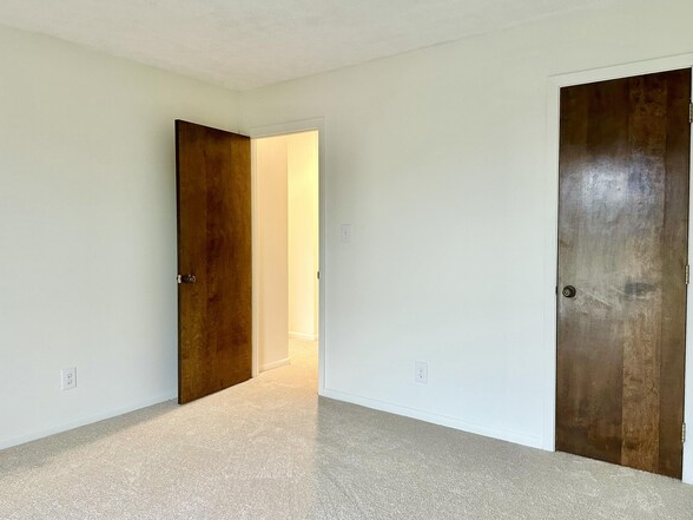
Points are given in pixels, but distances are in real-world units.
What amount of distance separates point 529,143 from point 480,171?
31 centimetres

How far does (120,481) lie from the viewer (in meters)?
2.40

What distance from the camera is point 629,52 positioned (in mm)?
2468

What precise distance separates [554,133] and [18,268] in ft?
9.98

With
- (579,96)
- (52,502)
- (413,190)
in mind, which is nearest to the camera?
(52,502)

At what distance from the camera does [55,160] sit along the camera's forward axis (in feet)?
9.63

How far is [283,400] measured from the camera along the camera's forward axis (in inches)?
141

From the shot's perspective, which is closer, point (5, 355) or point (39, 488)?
point (39, 488)

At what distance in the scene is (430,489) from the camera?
2.34 m

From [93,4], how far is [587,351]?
3069 millimetres

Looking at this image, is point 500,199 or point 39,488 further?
point 500,199

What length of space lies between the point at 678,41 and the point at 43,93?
3.37 meters

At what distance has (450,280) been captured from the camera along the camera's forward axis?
3064mm

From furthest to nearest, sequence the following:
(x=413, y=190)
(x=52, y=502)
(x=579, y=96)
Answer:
(x=413, y=190) > (x=579, y=96) > (x=52, y=502)

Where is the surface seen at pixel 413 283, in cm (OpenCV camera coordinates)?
(43, 15, 322)

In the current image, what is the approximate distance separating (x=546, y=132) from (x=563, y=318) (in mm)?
1008

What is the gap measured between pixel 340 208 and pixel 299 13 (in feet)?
4.36

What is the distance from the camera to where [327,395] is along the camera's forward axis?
365 centimetres

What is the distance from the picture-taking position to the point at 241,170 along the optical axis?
3.91 meters

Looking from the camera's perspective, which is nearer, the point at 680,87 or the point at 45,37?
the point at 680,87

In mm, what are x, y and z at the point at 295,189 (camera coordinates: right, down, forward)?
(-568, -783, 5500)

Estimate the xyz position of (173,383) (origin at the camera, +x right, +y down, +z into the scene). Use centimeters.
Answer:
(-128, 92, 370)

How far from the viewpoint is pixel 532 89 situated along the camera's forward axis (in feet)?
8.96
